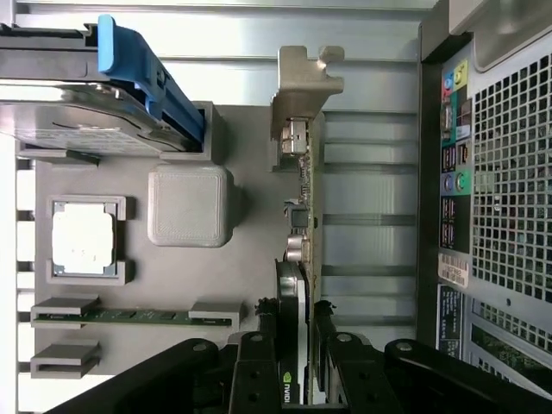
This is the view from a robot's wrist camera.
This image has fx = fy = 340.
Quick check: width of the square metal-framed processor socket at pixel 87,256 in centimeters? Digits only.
4.9
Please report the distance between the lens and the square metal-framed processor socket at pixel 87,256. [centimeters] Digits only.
24.2
